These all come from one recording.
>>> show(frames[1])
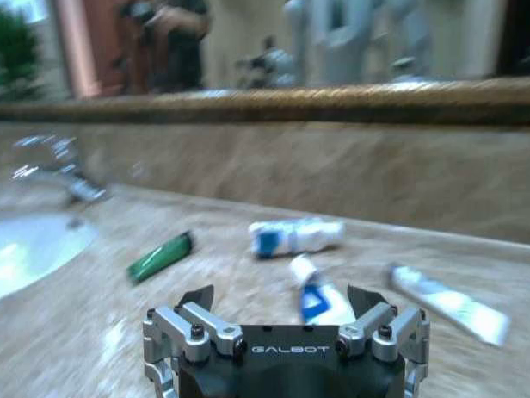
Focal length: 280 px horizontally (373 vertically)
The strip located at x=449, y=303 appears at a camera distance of 29.9cm.
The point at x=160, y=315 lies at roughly 15.0cm from the camera.
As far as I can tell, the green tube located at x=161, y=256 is 41.6cm from the camera.
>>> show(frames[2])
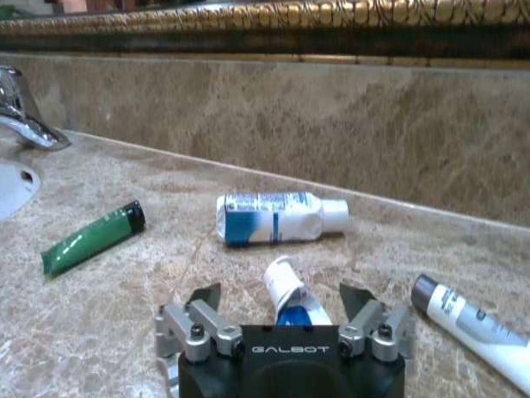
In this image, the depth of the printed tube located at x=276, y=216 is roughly 28.7cm.
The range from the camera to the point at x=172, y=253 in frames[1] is 42.5cm.
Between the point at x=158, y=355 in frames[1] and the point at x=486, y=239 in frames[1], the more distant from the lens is the point at x=486, y=239 in frames[1].
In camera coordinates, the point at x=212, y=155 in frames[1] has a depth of 60.3cm.
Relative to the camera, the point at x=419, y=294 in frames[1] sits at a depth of 32.0cm.
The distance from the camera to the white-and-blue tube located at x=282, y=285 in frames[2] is 21.6cm.
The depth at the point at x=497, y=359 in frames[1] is 25.7cm.
